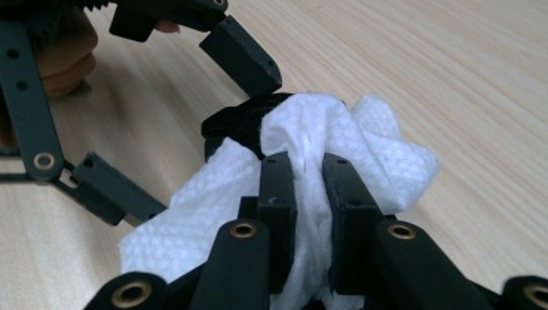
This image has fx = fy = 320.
How far into the scene is the white wipe at (343, 140), counting from the camera (centimetres)? Digits only.
9.7
From this vantage point, how far off is the point at (216, 91) (centimetres)? Digits only.
19.5
What's the straight distance from the white wipe at (343, 140) over to the point at (216, 91) (centimetres)? Digits only.
11.8
I'd like the distance from the camera to the point at (137, 101). Report lengths in centimetres. Digits only.
18.6
How much distance separates the camera from the point at (507, 267) (centimetres)? Digits only.
13.8
How much distance separates the camera from the point at (175, 147) (centimetres)? Digits only.
16.9
What's the 3D distance the point at (175, 147) to the point at (137, 101) (centimetres)? Digits only.
4.3
Find the depth of the point at (112, 125). Report lengths in centimetres. Digits only.
17.5
